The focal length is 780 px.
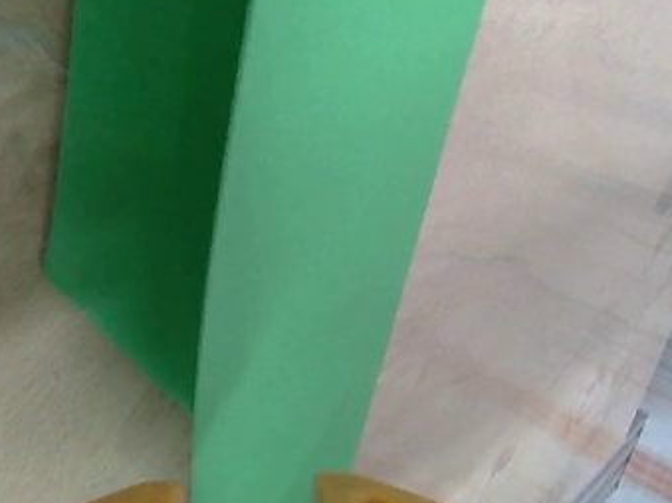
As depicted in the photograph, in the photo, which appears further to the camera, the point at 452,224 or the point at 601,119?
the point at 601,119

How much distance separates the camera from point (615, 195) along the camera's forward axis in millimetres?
336

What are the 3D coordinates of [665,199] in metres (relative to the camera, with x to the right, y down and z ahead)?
(0.167, -0.027, 0.418)

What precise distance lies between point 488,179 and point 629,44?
0.302ft

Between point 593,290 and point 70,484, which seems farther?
point 593,290

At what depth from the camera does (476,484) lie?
0.346 meters

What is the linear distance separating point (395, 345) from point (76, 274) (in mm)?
125

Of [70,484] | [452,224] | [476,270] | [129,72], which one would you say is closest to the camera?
[129,72]

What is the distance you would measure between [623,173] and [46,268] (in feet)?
0.917

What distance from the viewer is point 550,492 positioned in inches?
19.57

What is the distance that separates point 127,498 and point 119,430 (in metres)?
0.052

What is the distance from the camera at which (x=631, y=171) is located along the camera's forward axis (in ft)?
1.117

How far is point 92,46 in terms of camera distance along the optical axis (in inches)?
3.59

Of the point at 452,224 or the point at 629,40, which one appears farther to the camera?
the point at 629,40

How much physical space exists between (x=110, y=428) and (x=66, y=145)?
0.182 feet

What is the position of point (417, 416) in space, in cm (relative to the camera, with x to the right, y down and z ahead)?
(2.5, 5.2, 25.2)

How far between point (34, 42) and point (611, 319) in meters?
0.390

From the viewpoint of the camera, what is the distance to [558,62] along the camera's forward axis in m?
0.227

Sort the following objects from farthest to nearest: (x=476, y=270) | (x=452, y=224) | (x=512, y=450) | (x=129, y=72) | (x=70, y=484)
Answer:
(x=512, y=450) → (x=476, y=270) → (x=452, y=224) → (x=70, y=484) → (x=129, y=72)

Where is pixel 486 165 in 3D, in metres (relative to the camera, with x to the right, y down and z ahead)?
(0.040, -0.024, 0.216)

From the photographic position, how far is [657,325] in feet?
1.863

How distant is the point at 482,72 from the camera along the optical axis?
0.191 metres

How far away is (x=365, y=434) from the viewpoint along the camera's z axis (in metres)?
0.223
